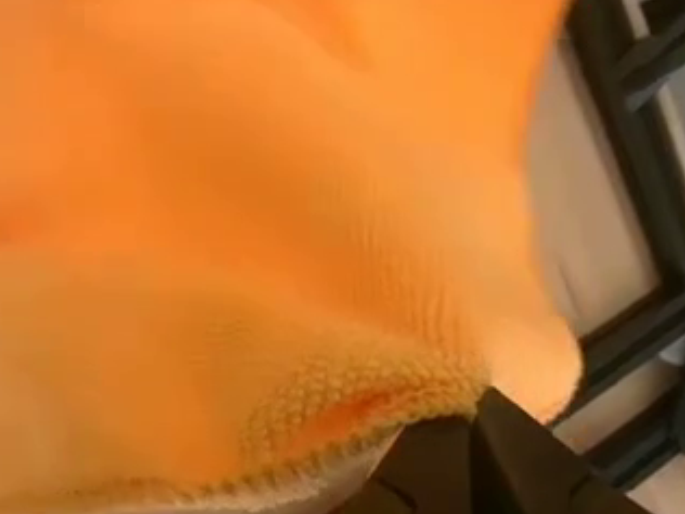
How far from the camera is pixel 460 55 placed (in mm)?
221

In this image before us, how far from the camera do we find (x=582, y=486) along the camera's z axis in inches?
2.74

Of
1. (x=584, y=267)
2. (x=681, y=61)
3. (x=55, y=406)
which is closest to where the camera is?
(x=55, y=406)

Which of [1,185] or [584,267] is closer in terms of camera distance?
[1,185]

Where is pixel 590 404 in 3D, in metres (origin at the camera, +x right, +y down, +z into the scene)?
(0.122, 0.072, 0.337)

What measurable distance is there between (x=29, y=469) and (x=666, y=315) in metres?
0.287

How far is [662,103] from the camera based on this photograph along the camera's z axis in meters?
0.321

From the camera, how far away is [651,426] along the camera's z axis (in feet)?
1.126

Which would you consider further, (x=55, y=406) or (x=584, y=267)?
(x=584, y=267)

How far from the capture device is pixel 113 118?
0.210 metres

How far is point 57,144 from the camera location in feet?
0.689

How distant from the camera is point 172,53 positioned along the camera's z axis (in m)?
0.207

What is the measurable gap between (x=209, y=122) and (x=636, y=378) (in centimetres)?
25.1

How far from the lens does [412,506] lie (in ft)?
0.217

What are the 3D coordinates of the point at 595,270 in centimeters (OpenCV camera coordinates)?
(12.5, 0.7, 34.3)

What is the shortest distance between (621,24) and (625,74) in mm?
24

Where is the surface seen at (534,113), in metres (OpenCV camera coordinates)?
(0.090, -0.067, 0.330)

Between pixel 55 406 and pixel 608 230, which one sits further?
pixel 608 230

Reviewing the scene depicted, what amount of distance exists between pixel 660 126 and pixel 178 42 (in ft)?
0.748

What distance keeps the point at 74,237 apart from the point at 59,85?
4.4 centimetres

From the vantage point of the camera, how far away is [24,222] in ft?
0.683

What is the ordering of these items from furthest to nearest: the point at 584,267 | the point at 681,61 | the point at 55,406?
1. the point at 584,267
2. the point at 681,61
3. the point at 55,406

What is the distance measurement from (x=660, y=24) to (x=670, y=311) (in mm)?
135
